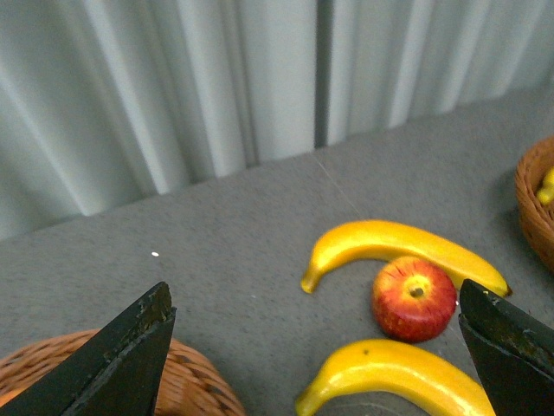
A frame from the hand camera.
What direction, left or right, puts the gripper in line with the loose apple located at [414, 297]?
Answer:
right
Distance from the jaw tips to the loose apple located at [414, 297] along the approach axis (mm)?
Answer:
130
